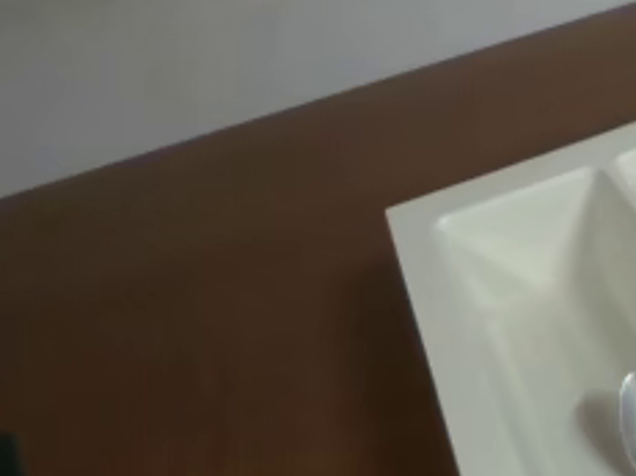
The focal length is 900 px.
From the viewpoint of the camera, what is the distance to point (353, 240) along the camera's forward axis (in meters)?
0.46

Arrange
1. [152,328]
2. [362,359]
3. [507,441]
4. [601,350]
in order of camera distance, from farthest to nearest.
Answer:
[152,328]
[362,359]
[601,350]
[507,441]

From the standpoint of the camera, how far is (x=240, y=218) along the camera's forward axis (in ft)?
1.73

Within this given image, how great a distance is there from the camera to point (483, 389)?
0.28 m

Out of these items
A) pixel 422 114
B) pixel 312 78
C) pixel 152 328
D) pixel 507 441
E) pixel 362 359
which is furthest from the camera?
pixel 312 78

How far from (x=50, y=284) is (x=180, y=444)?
190 mm

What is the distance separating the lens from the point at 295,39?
60.5cm

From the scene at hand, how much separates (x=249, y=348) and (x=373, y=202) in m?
0.11

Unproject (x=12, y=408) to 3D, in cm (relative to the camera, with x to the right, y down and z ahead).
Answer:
(-14.0, 7.9, 45.3)

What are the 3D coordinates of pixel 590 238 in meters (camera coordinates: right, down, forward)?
(0.112, 0.000, 0.357)

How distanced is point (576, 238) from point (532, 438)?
3.56 inches

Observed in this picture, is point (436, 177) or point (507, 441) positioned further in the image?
point (436, 177)

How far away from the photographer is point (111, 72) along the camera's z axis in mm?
625

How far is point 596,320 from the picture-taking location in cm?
34.6

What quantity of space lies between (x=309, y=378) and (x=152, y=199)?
0.776 ft

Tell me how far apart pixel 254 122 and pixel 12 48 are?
0.540ft

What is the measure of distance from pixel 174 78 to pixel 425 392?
0.35 meters

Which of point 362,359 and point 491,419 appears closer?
point 491,419

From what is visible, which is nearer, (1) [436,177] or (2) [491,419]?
(2) [491,419]

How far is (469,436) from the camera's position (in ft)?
0.86

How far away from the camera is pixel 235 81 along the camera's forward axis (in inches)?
24.52

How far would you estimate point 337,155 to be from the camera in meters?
0.55

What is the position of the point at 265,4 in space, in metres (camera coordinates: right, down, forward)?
(-0.033, -0.155, 0.594)
